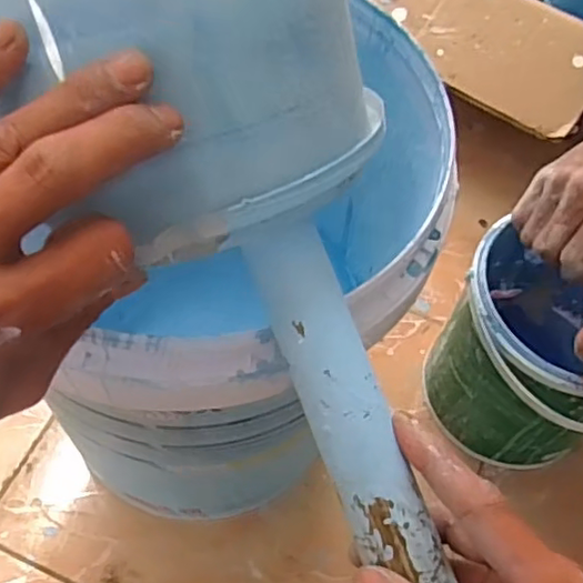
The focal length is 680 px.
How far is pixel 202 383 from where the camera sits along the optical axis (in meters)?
0.33

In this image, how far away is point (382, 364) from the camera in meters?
0.73

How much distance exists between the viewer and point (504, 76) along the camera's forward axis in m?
0.81

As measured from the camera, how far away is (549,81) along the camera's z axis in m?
0.80

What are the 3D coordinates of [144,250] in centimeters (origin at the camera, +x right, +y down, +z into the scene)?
(-5.1, -1.4, 23.6)

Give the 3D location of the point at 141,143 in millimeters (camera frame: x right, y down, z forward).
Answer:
(-47, -45, 216)

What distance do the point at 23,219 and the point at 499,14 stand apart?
2.498ft

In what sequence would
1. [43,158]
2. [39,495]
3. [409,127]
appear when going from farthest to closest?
[39,495] → [409,127] → [43,158]

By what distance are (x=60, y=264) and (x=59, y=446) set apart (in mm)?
483

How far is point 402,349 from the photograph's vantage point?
73.6cm

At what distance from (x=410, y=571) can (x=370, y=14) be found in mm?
340

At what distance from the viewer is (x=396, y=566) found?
0.878 ft

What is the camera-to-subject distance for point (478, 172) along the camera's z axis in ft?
3.06

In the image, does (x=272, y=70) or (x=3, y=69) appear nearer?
(x=3, y=69)

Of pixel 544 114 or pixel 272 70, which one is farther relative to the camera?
pixel 544 114

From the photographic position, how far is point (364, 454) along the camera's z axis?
274 mm

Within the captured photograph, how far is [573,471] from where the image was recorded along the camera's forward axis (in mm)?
671

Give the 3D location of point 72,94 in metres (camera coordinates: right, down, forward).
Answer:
(-0.068, -0.060, 0.215)

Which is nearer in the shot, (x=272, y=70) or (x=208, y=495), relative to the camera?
(x=272, y=70)

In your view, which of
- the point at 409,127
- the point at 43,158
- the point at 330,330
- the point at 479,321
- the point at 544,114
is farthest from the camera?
the point at 544,114

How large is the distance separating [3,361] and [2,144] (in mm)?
66

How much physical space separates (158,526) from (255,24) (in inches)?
18.33

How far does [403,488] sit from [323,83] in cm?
16.4
